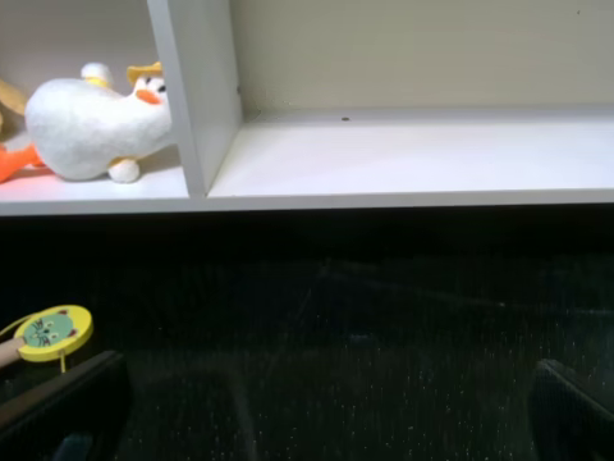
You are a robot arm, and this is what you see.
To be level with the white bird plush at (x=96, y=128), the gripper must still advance 23 cm.
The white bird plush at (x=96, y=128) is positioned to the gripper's left.
